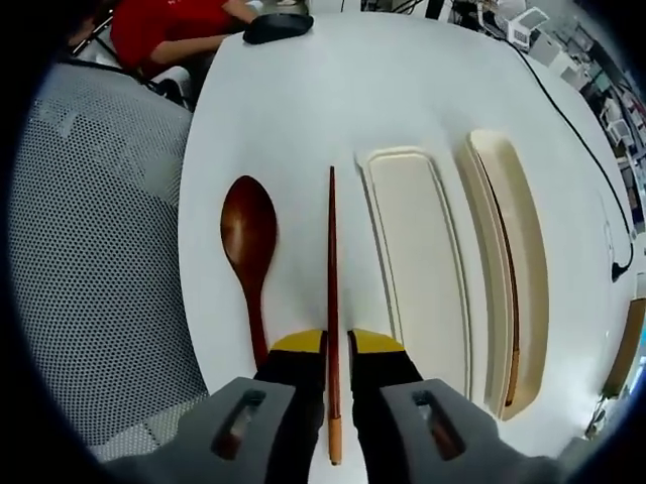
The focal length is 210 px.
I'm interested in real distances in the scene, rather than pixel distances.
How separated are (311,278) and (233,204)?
0.226 feet

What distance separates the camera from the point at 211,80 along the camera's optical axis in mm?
178

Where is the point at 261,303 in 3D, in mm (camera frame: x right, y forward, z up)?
(-46, 127, -43)

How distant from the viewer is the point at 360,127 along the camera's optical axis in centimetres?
15.0

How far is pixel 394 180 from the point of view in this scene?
0.14 meters

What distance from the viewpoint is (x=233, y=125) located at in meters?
0.16

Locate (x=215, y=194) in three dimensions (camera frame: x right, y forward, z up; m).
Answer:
(-0.091, 0.144, 0.032)

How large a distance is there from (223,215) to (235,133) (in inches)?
3.17

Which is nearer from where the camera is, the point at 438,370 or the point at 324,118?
the point at 438,370

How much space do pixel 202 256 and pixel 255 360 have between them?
0.271 ft

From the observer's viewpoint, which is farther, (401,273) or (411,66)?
(411,66)

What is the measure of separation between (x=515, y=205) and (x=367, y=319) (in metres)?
0.15

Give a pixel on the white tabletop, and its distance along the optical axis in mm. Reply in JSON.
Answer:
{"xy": [302, 111], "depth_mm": 156}

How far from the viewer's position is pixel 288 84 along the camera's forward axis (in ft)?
0.54

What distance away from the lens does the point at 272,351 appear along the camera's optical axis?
8.2 centimetres

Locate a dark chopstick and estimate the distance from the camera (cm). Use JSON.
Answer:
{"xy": [331, 273], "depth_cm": 12.9}

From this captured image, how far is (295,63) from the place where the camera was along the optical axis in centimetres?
17.3

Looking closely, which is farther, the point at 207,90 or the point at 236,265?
the point at 207,90

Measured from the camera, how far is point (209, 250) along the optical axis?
13.6 centimetres
